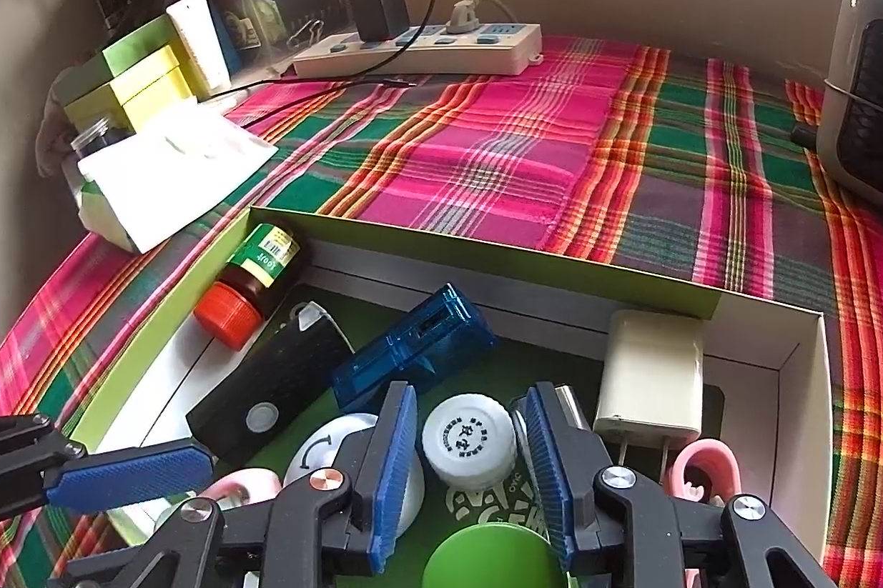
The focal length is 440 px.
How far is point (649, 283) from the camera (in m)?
0.13
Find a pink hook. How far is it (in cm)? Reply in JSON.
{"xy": [698, 469], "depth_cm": 10.9}
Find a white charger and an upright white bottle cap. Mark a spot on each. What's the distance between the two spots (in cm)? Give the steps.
White charger: at (652, 376), depth ≈ 12.1 cm
Upright white bottle cap: at (470, 441), depth ≈ 12.0 cm
Difference in the image plane ≈ 5.7 cm
Depth difference = 12.1 - 12.0 = 0.1 cm
Straight-line distance = √(difference in the image plane² + depth difference²) = √(5.7² + 0.1²) = 5.7 cm
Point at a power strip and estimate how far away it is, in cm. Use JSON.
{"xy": [420, 51], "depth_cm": 34.7}
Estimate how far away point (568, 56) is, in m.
0.35
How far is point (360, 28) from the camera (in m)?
0.37
